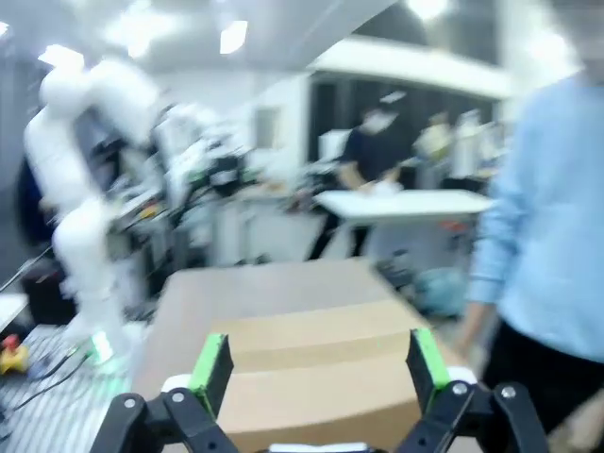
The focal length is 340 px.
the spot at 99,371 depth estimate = 76.5 cm
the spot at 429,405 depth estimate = 10.1 cm
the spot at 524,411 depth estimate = 7.5 cm
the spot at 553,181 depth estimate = 45.1 cm
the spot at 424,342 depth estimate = 12.4 cm
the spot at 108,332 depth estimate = 80.6 cm
